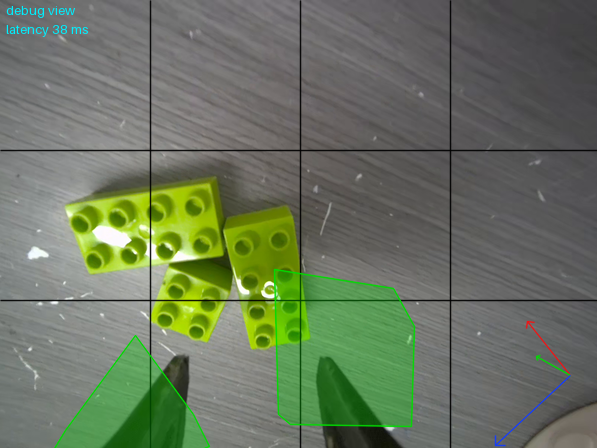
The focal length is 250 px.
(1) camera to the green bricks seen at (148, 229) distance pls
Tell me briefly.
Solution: Its depth is about 4.3 in.
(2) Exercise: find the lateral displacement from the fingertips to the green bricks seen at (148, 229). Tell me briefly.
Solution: Looks like 2.2 in to the left.
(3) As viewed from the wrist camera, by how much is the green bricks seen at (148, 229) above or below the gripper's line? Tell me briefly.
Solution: Estimate: 1.5 in up.
